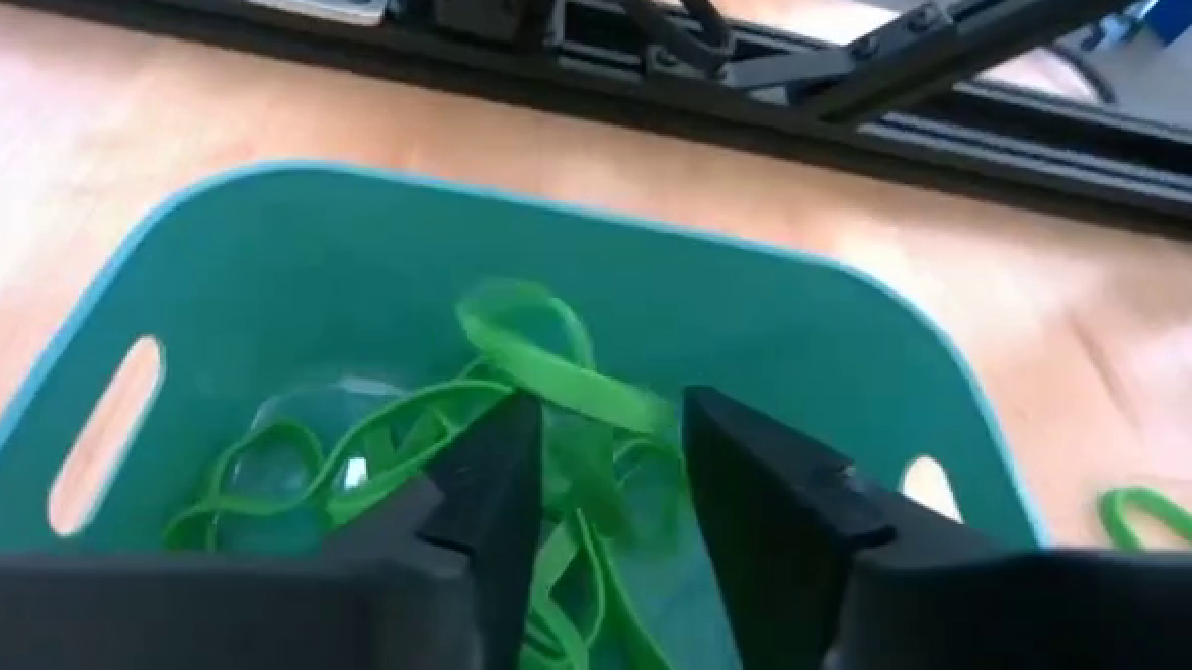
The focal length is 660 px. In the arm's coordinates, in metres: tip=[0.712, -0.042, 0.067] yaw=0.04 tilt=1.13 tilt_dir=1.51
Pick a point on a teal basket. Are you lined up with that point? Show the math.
Teal basket: at (294, 274)
Spot straight below the gripper: (567, 524)
Error right in the image ≈ -0.064 m
Error up in the image ≈ 0.039 m
Image right, in the arm's axes = (cos(yaw), sin(yaw)) = (cos(0.04), sin(0.04)) = (0.999, 0.040)
Image up, in the arm's axes = (-sin(yaw), cos(yaw)) = (-0.040, 0.999)
Move = error right * image right + error up * image up = -0.064 * (0.999, 0.040) + 0.039 * (-0.040, 0.999) = (-0.065, 0.036) m
Target = tip + move = (0.712, -0.042) + (-0.065, 0.036) = (0.647, -0.006) m
Distance to move = sqrt((-0.065)^2 + 0.036^2) = 0.074 m
Lined up (within 0.02 m)? 0.074 >= 0.02, so no
